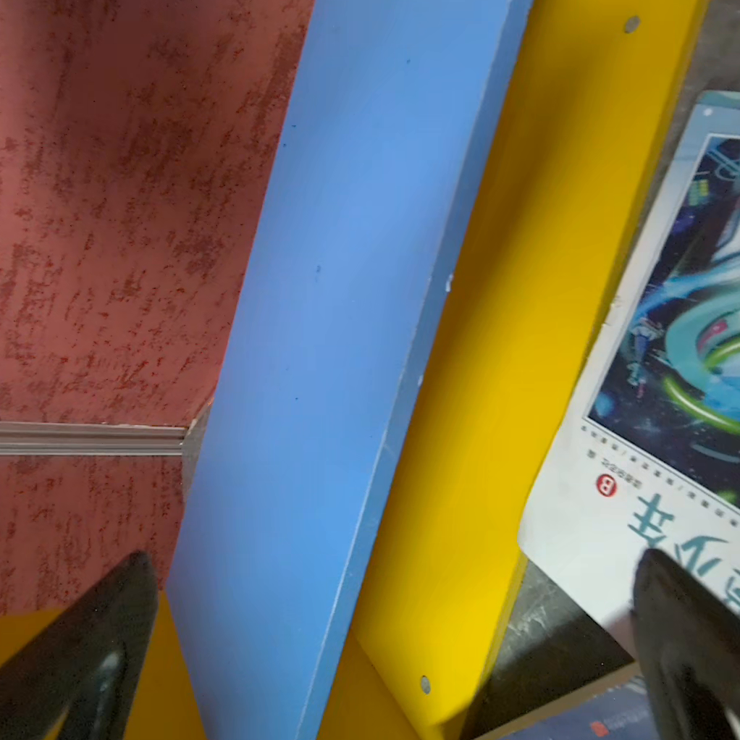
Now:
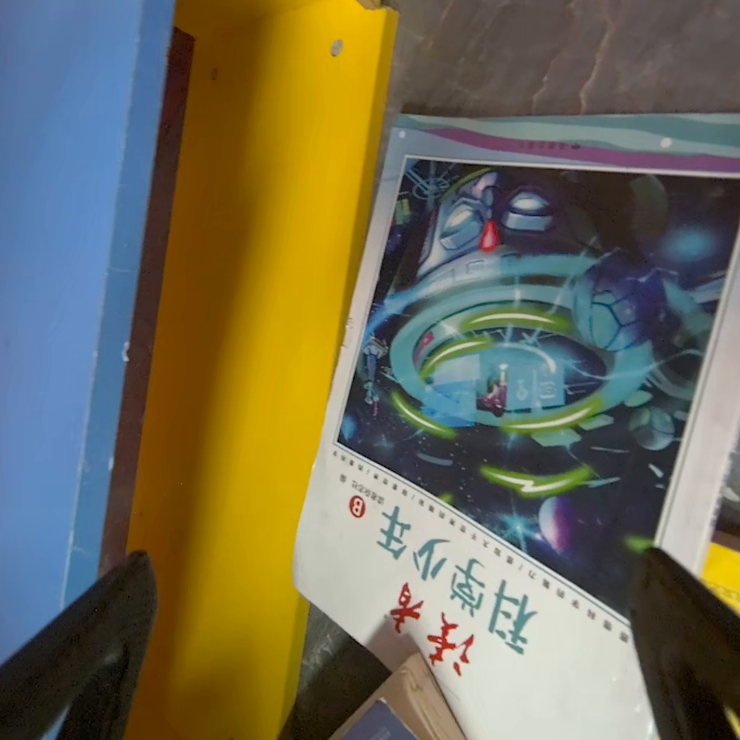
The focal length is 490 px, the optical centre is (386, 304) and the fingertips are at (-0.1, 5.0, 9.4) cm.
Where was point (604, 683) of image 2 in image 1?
out of view
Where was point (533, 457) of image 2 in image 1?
out of view
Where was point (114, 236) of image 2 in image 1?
[460, 176]
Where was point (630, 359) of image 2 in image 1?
out of view
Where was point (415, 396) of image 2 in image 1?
[695, 384]
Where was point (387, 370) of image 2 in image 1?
[659, 353]
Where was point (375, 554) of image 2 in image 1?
[624, 536]
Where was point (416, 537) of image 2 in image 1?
[681, 529]
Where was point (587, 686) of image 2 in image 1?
out of view
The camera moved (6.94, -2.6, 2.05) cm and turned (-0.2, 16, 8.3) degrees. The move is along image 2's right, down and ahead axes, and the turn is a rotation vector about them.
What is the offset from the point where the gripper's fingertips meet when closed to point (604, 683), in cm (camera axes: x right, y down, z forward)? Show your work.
Match in image 1: out of view, so can't triangulate
Estimated depth ~ 18.2 cm
Right of the camera ~ 8.1 cm
Down from the camera ~ 13.2 cm
Offset = (right, down, depth) - fingertips = (8.1, 13.2, 18.2) - (-0.1, 5.0, 9.4) = (8.2, 8.2, 8.8) cm
Between the fingers? no
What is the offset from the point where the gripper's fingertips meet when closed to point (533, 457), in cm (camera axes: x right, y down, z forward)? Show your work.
Match in image 1: out of view, so can't triangulate
Estimated depth ~ 21.3 cm
Right of the camera ~ 6.4 cm
Down from the camera ~ 6.2 cm
Offset = (right, down, depth) - fingertips = (6.4, 6.2, 21.3) - (-0.1, 5.0, 9.4) = (6.5, 1.2, 11.9) cm
Between the fingers? no
